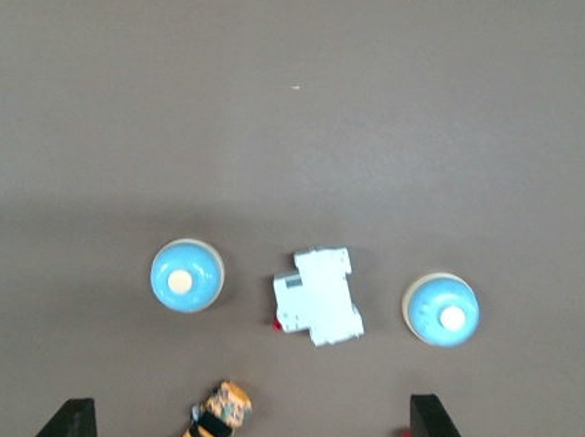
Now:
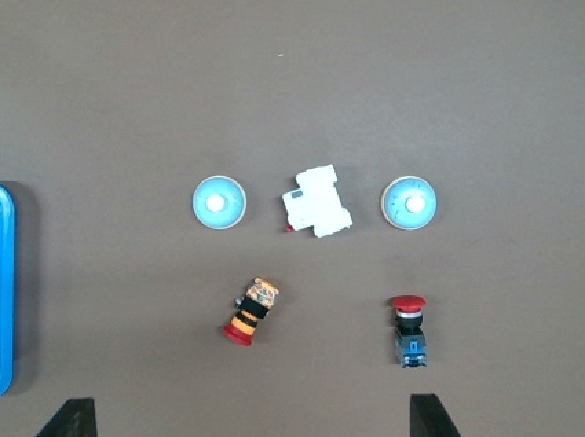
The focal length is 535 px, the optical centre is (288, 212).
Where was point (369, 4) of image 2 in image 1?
[423, 36]
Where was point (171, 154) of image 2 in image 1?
[130, 200]
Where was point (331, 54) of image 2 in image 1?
[363, 95]
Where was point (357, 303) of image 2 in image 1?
[353, 430]
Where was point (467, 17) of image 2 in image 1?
[550, 71]
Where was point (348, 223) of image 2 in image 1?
[358, 330]
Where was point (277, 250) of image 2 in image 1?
[256, 348]
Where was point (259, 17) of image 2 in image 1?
[274, 32]
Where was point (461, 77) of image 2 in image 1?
[532, 150]
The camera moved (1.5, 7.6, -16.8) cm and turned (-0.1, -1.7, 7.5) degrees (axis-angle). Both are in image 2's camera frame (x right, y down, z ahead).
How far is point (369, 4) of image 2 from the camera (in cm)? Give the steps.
Same point in image 1: (423, 36)
Lens distortion: small
Corrected for the turn = (423, 36) rotated by (0.1, 1.7, -7.5) degrees = (416, 16)
Disparity in x = 416 - 369 = 47 px
Pixels from centre = 416 - 288 = 128 px
Depth = (focal length * move right - pixels from centre * move ahead) / disparity = (535 * 1.5 - 128 * (-16.8)) / 47 = (802.5 - (-2150.4)) / 47 = 2952.9 / 47 = 62.8 cm
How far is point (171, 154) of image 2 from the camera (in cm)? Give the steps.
Same point in image 1: (130, 200)
Lens distortion: small
Corrected for the turn = (130, 200) rotated by (0.1, 1.7, -7.5) degrees = (147, 219)
Disparity in y = 219 - 154 = 65 px
Pixels from centre = 219 - 212 = 7 px
Depth = (focal length * move down - pixels from centre * move ahead) / disparity = (535 * 7.6 - 7 * (-16.8)) / 65 = (4066 - (-117.6)) / 65 = 4183.6 / 65 = 64.4 cm
